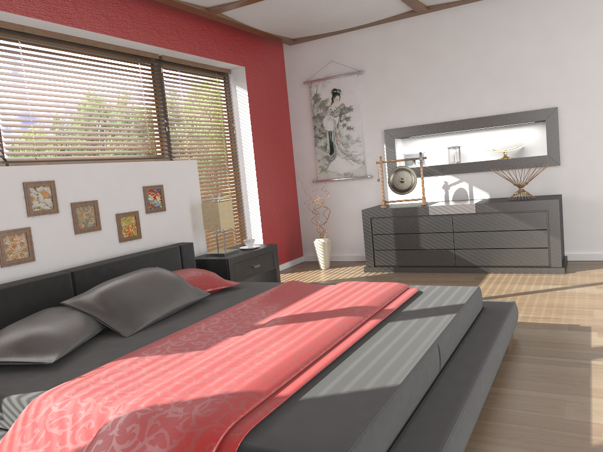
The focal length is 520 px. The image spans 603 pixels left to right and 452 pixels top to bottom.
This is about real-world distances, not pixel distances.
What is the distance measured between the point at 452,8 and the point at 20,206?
4.06 meters

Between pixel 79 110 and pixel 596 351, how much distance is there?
3.56 meters

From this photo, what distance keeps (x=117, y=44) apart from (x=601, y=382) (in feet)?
12.3

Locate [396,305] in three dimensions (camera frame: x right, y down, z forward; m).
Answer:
(0.46, 0.38, 2.51)

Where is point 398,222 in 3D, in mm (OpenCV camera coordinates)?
(904, -30, 4842)

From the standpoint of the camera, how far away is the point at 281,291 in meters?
2.97

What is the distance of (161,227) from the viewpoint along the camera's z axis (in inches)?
155

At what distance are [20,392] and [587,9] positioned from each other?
4.88m

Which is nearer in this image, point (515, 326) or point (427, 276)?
point (515, 326)

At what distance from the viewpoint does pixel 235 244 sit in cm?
530

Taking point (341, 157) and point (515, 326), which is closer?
point (515, 326)

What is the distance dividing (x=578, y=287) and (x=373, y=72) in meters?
2.86

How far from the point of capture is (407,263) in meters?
4.85

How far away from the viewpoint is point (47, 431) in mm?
1637

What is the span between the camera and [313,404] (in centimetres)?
157

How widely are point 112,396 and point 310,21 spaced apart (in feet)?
12.4

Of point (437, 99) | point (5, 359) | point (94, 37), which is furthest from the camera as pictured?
point (437, 99)

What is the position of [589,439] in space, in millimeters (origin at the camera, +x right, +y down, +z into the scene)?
(994, 736, 1800)

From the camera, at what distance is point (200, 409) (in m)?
1.49

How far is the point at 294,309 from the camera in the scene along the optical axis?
8.21 ft

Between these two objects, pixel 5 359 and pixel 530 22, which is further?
pixel 530 22

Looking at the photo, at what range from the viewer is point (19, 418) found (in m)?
1.73

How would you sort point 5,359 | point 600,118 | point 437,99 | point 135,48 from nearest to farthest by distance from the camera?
point 5,359 < point 135,48 < point 600,118 < point 437,99
